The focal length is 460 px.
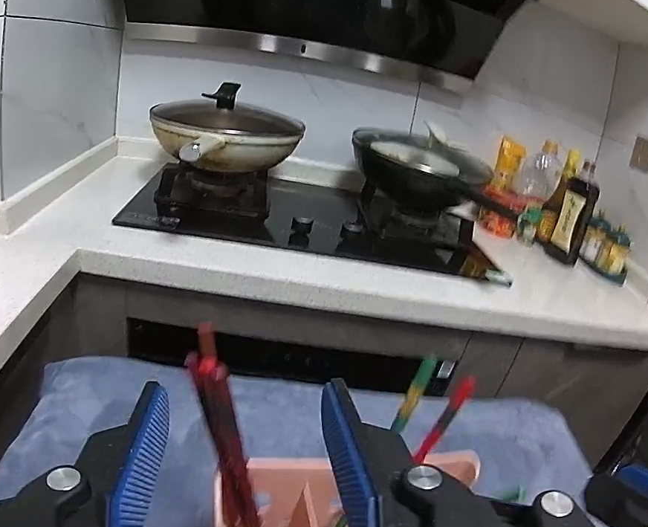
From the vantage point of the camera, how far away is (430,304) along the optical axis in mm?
733

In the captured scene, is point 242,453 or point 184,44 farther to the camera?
point 184,44

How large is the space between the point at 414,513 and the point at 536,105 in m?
1.388

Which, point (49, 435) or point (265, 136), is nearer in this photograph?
point (49, 435)

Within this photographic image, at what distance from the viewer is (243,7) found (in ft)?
3.056

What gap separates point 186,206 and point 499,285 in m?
0.630

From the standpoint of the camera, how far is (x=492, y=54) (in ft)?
3.710

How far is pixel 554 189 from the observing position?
3.841 feet

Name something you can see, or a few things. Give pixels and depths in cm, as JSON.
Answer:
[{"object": "stove", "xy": [302, 228], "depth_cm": 82.2}, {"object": "blue towel", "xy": [93, 405], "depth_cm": 43.6}]

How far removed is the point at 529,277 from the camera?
94.1 centimetres

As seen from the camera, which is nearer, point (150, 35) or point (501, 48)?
point (150, 35)

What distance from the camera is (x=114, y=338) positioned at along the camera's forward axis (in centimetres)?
72.3

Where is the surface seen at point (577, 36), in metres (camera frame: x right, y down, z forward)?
(0.805, -0.676, 1.118)

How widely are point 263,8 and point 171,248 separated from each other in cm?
62.8

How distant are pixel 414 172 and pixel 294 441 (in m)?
0.573

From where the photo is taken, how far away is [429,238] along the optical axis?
963mm

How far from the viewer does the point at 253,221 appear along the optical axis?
34.03 inches

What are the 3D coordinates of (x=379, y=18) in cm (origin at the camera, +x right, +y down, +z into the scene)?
(14.9, -56.7, 95.6)
